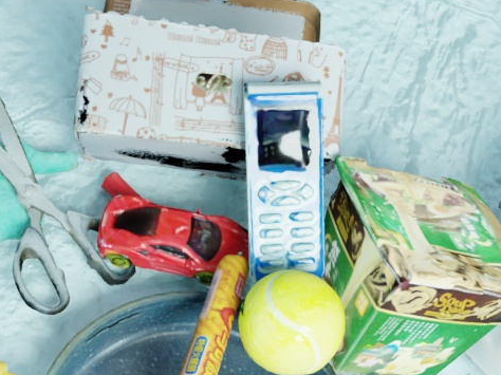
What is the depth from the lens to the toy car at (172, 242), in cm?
66.2
